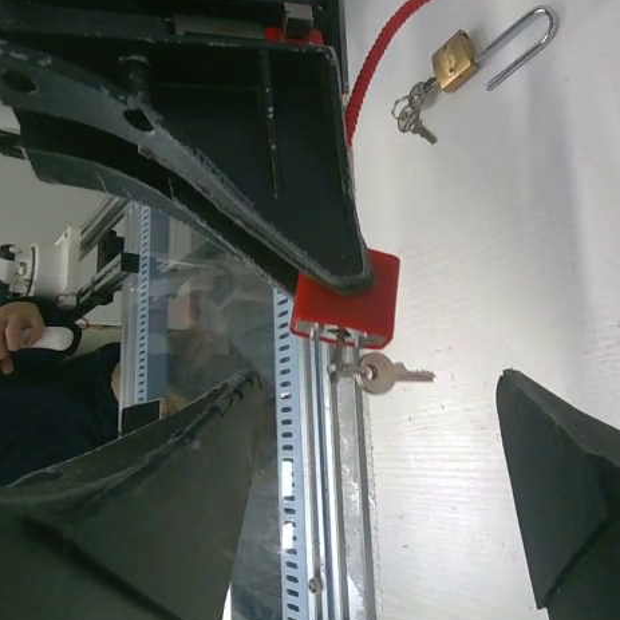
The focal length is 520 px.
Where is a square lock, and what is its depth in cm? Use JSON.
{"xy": [454, 62], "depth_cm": 33.1}
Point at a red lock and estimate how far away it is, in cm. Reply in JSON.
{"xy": [364, 318], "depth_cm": 16.7}
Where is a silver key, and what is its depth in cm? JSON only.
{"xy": [379, 374], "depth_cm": 17.3}
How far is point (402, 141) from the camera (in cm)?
37.7
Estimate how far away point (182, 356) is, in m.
0.647
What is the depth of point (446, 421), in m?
0.326
